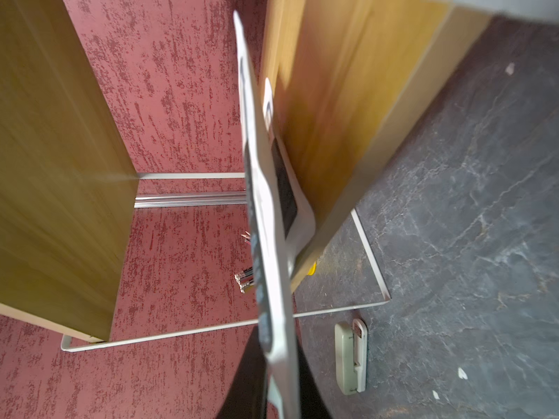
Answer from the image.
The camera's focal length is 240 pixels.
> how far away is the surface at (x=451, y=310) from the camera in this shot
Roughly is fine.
approx. 231 mm
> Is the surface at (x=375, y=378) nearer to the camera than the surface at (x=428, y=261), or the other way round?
the surface at (x=428, y=261)
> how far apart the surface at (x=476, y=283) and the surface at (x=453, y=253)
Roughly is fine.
approx. 28 mm
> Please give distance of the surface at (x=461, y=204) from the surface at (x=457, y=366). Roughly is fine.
approx. 142 mm
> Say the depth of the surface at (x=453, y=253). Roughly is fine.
approx. 227 mm
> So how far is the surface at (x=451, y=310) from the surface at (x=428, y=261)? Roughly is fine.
approx. 46 mm
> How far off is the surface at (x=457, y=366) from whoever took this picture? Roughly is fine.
approx. 229 mm
